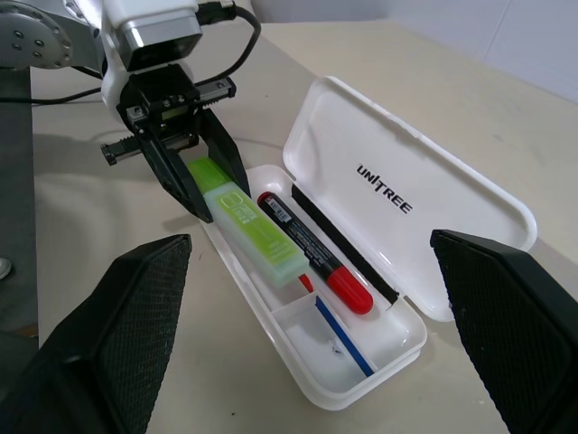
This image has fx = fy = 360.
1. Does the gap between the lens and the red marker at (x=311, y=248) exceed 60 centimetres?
No
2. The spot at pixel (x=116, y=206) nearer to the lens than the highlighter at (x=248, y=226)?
No
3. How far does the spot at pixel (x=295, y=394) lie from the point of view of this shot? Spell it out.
Nineteen centimetres
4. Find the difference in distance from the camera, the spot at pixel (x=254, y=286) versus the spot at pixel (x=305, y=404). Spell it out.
Four centimetres
